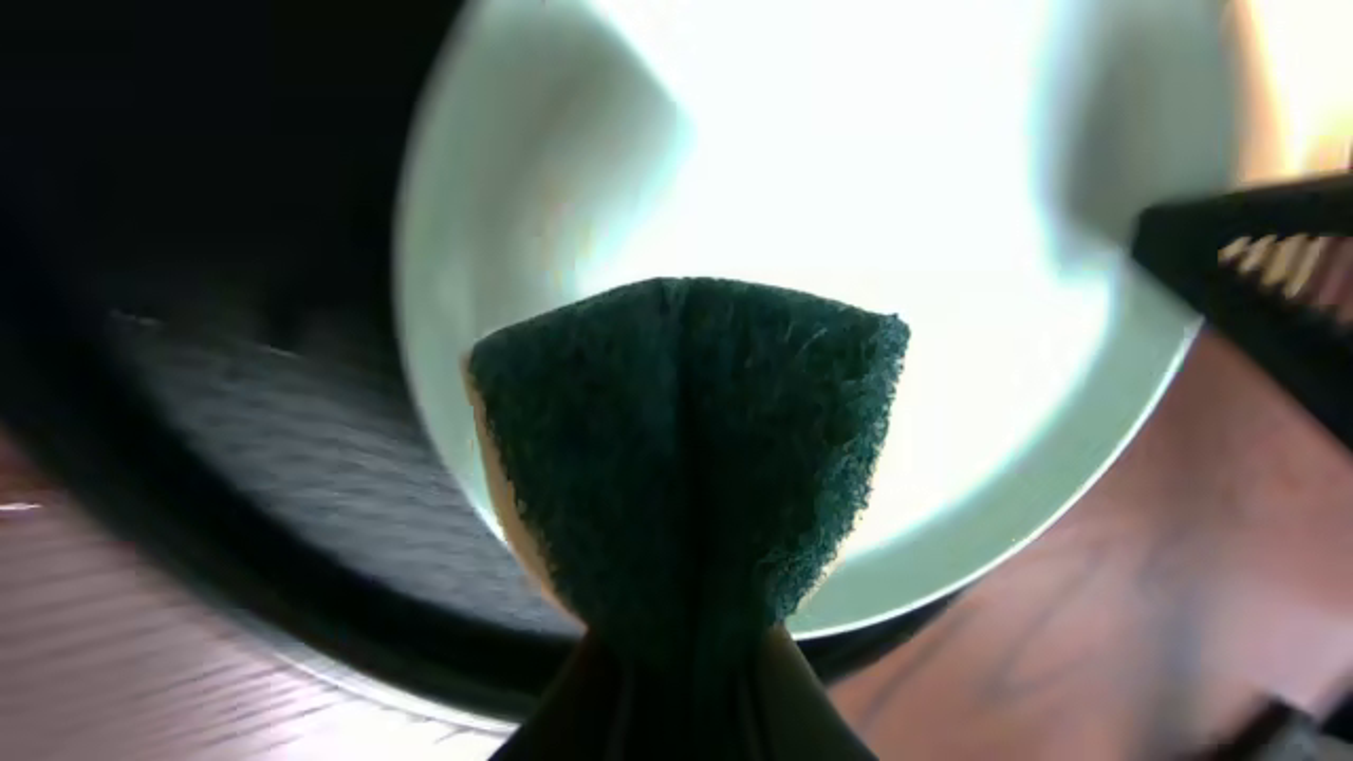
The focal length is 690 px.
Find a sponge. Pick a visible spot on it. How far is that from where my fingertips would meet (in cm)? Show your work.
Where the fingertips would meet: at (675, 625), depth ≈ 9.5 cm
Sponge: at (683, 400), depth ≈ 7.9 cm
Ahead = object depth - fingertip depth = 7.9 - 9.5 = -1.6 cm
Right of the fingertips ≈ 0.1 cm
Down from the fingertips ≈ -3.2 cm
Straight-line distance = sqrt(ahead^2 + right^2 + down^2) = sqrt((-1.6)^2 + 0.1^2 + (-3.2)^2) = 3.6 cm
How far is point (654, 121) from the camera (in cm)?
15.4
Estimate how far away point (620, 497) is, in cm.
7.7
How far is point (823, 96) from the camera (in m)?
0.161
